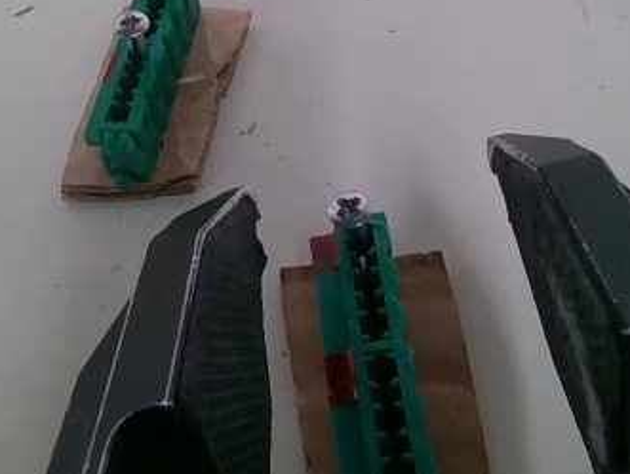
### From where the camera sits, does the green screw holder at (374,355) lie nearer than the spot at (625,345)? (Y/N)
N

### From where the camera sits, does the spot at (332,27) lie nearer than the spot at (248,307)? (Y/N)
N

### From where the camera sits, does the spot at (368,433) lie nearer than the spot at (92,276)? (Y/N)
Y

### Tell me how far it is between the spot at (160,101) and the green screw holder at (374,355).
2.3 inches

### Work out how far the spot at (160,101) is from the camera's viewpoint.
5.0 inches

### What's the depth to the spot at (23,446)?
4.3 inches

